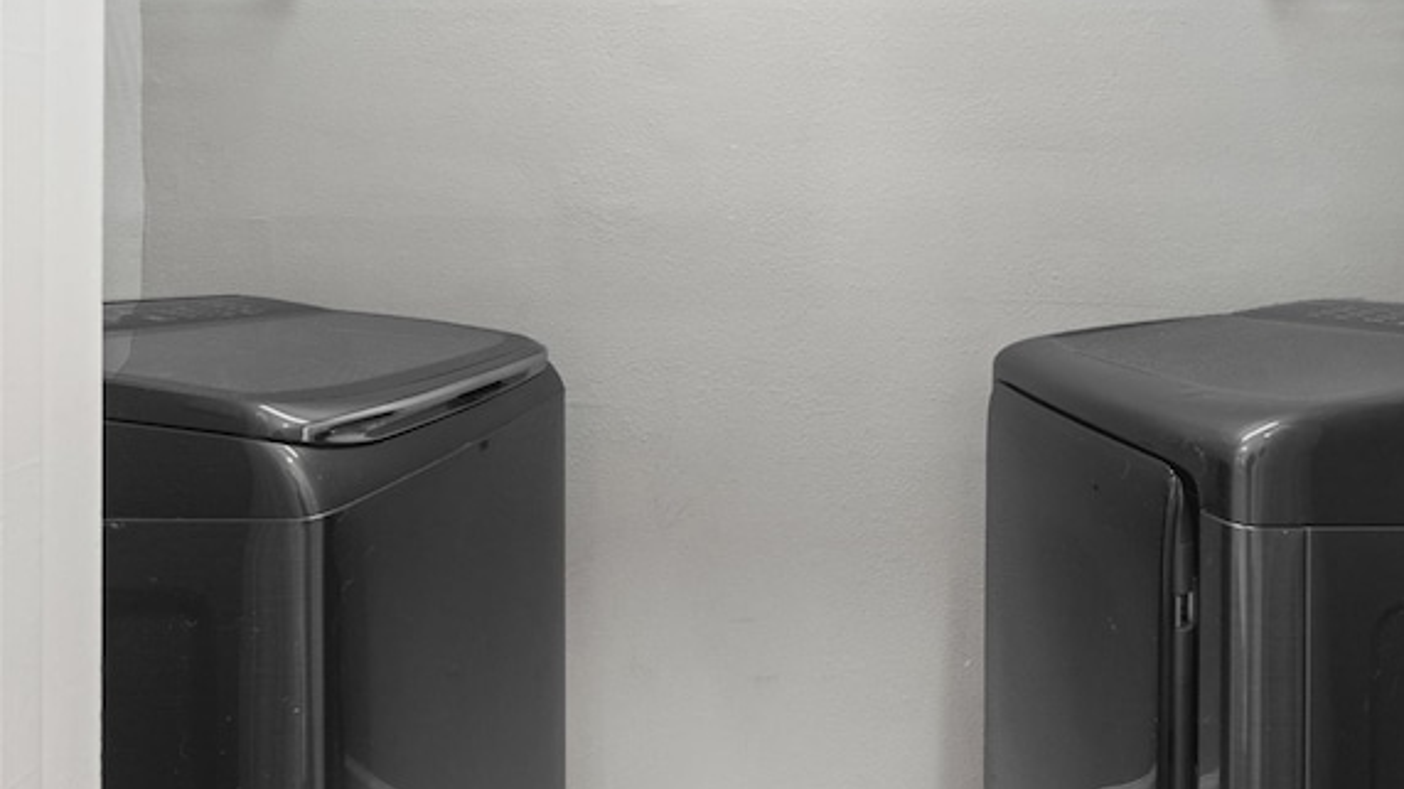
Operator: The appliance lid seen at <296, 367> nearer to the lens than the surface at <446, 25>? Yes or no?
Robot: yes
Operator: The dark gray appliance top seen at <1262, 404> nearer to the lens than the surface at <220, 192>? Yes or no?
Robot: yes
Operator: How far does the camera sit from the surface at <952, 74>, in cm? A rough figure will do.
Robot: 262 cm
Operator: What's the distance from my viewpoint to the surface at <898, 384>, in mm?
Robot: 2622 mm
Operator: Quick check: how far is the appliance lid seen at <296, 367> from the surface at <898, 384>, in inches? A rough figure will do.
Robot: 44 in
